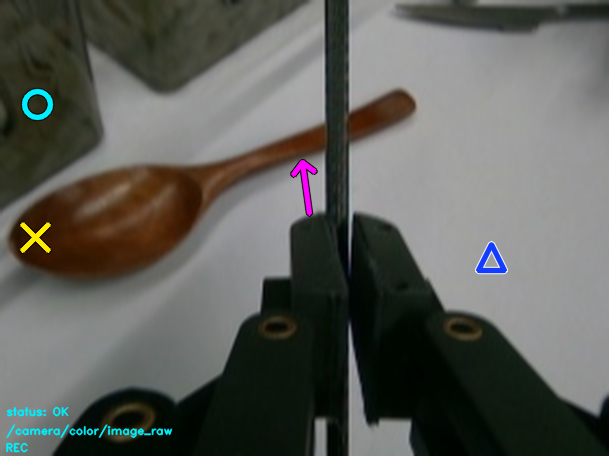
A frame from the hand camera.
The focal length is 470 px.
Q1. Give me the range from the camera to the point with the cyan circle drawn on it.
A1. 6.0 inches.

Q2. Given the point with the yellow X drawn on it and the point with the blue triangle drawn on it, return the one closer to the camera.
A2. The point with the yellow X drawn on it is nearer the lens.

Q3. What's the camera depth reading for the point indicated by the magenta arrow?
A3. Around 8.2 inches.

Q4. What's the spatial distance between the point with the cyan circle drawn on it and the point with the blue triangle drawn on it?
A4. Roughly 7.3 inches in a straight line.

